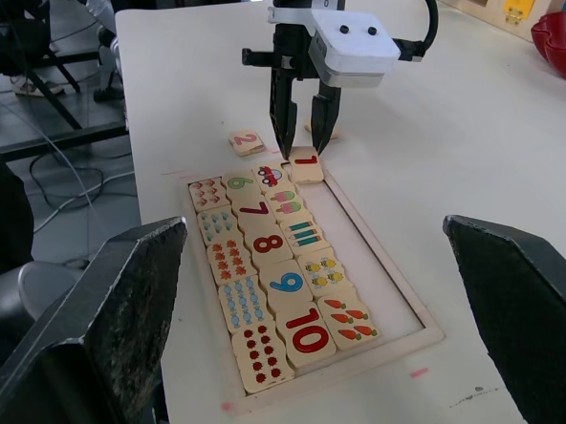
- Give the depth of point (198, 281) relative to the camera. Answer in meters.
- 0.252 meters
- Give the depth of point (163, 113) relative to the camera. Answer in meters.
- 0.414 meters
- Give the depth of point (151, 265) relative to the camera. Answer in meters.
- 0.077 meters
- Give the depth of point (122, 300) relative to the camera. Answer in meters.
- 0.064 meters
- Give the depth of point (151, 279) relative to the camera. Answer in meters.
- 0.076 meters
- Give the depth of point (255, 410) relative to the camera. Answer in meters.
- 0.194 meters
